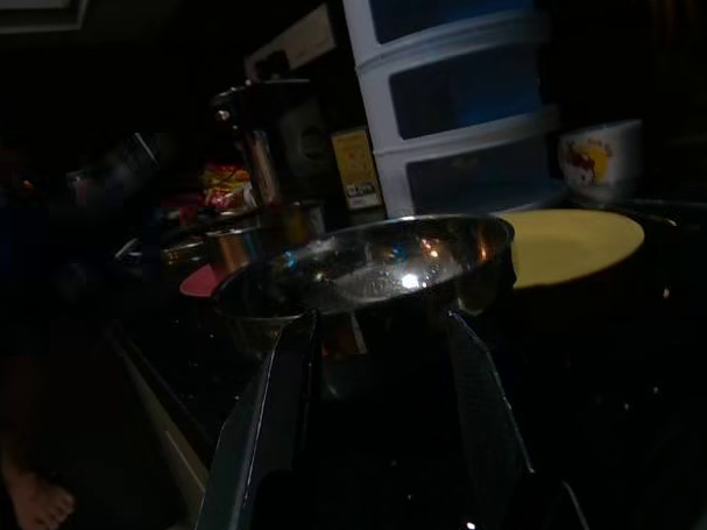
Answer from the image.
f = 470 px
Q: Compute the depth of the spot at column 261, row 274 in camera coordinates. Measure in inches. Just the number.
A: 11.7
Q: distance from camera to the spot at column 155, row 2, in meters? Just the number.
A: 1.096
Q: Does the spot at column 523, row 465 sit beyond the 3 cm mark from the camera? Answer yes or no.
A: Yes
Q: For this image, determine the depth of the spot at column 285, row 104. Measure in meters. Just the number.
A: 0.777
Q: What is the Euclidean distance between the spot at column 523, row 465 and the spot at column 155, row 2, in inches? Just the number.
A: 51.8
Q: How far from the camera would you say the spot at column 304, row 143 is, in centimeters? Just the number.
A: 79.7
